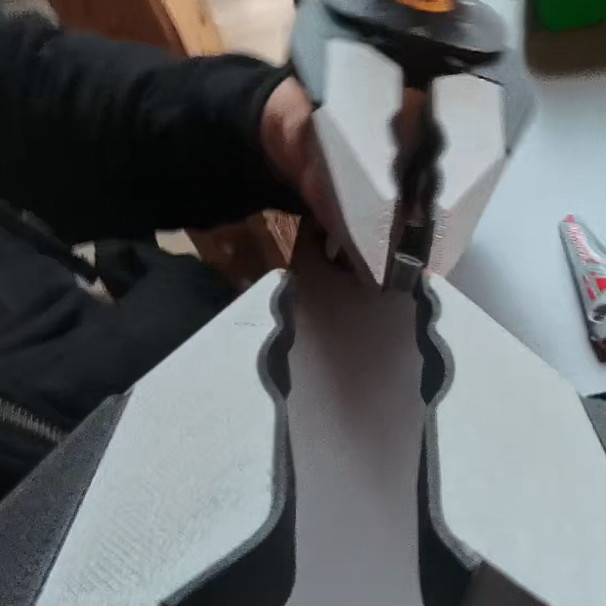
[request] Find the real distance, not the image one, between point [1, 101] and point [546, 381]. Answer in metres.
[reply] 0.359 m
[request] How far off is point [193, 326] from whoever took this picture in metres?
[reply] 0.301 m
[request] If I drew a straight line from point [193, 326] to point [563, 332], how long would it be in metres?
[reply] 0.175 m
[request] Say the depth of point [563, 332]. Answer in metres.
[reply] 0.242 m
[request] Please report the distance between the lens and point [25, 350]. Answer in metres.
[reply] 0.273 m
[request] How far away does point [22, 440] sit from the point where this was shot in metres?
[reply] 0.241 m
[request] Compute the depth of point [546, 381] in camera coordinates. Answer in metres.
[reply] 0.094 m
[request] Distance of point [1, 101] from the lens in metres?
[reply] 0.360 m
